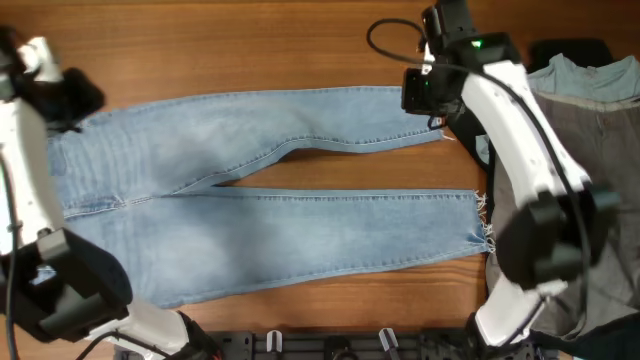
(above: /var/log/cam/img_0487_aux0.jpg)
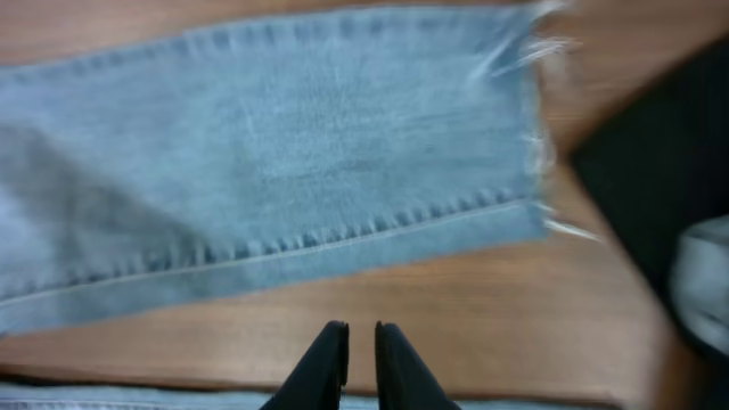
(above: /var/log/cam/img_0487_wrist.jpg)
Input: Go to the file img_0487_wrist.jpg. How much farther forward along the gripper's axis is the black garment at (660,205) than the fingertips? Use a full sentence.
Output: In the gripper's forward direction, the gap from the tips to the black garment at (660,205) measures 105mm.
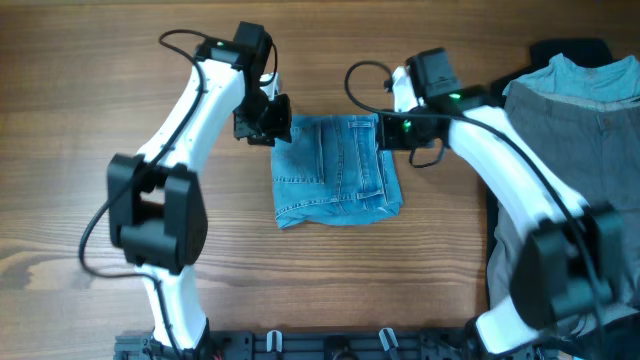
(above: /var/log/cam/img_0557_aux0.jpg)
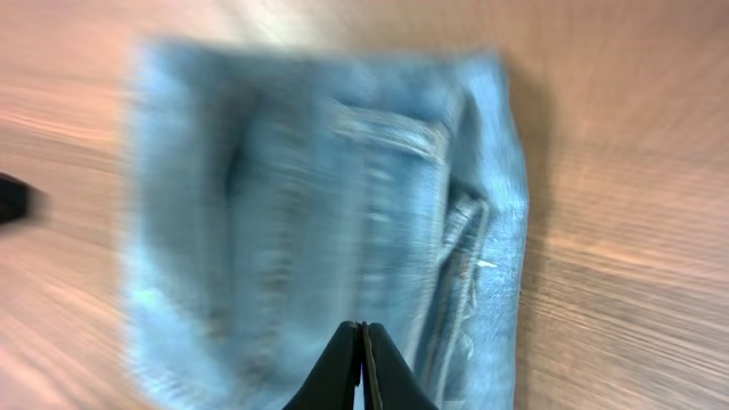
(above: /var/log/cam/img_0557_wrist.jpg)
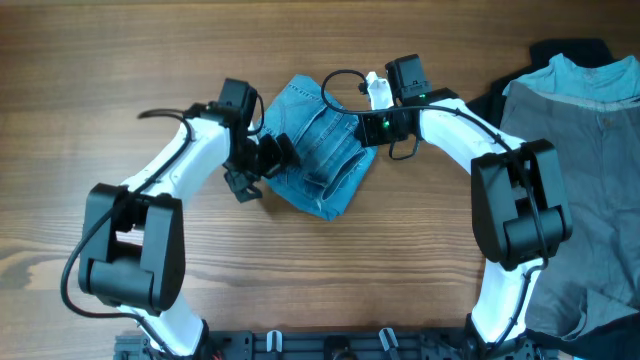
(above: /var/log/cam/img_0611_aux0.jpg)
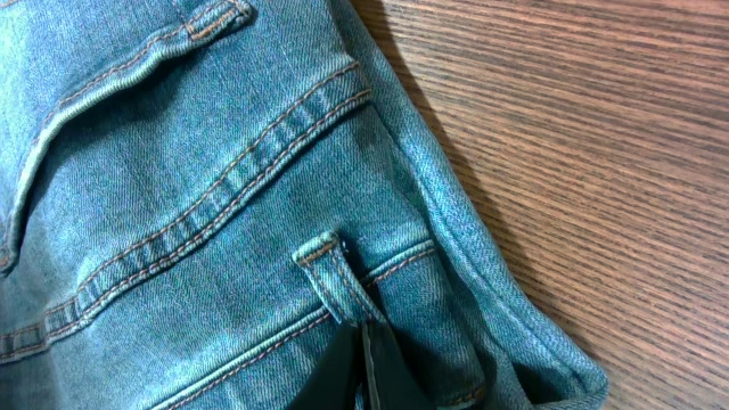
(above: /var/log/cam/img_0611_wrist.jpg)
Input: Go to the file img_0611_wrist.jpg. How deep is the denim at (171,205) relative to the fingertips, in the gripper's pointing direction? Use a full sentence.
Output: Depth-wise, along the approach, the denim at (171,205) lies in front of the fingers by 36mm.
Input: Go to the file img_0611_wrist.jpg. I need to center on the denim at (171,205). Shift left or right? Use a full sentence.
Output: To reach the denim at (171,205), the hand has to go left.
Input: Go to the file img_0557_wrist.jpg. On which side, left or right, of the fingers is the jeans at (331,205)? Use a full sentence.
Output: To grasp the jeans at (331,205), the jaws have to slide left.
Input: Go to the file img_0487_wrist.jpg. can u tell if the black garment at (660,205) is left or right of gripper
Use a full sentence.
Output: Horizontally, the black garment at (660,205) is offset from the gripper to the right.
